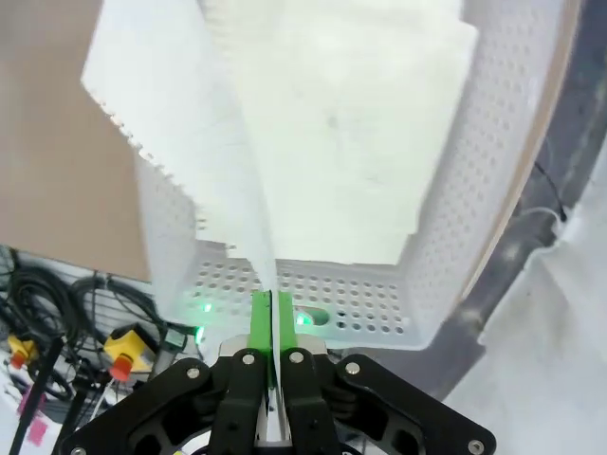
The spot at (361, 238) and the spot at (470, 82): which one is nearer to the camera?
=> the spot at (470, 82)
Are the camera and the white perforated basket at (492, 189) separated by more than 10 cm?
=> yes
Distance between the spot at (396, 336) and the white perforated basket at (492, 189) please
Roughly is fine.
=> Close to 14 cm.
